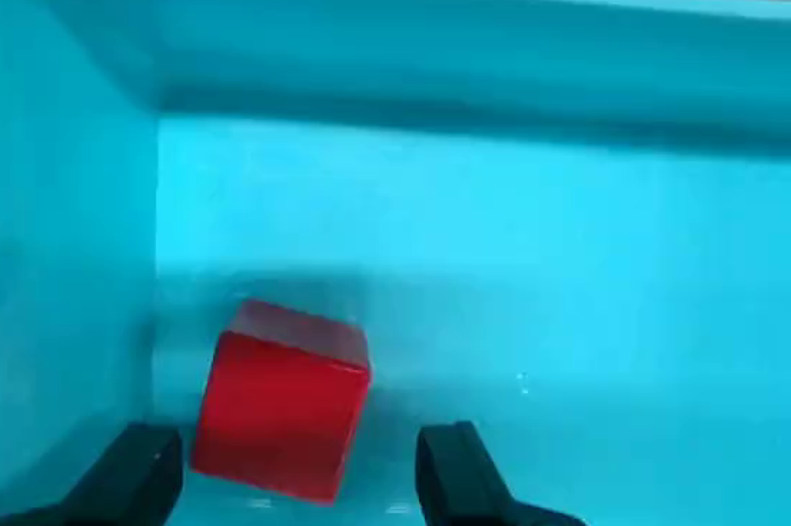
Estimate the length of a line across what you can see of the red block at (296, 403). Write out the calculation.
Real size ≈ 4.9 cm
Endpoints: (208, 380), (358, 420)
Apparent size = √((358 - 208)² + (420 - 380)²) = 155 px
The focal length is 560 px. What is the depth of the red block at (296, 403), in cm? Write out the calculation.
Distance from the camera = focal length × real size / apparent size = 560 × 4.9 / 155 = 17.7 cm
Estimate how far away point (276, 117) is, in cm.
21.0
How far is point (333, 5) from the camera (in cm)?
12.3
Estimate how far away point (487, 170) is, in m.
0.215
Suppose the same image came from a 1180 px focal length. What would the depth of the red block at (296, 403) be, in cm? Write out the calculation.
Distance from the camera = focal length × real size / apparent size = 1180 × 4.9 / 155 = 37.3 cm
